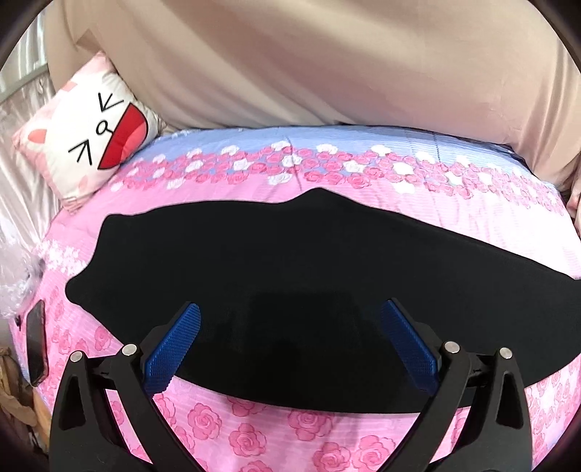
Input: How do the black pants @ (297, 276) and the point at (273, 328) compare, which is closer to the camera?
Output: point at (273, 328)
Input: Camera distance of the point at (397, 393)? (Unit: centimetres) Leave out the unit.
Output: 13.1
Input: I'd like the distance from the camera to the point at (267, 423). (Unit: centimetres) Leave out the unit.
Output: 13.0
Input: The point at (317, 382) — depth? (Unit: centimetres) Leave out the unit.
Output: 14.7
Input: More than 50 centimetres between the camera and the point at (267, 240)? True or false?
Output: False
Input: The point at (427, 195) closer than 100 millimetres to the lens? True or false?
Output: False
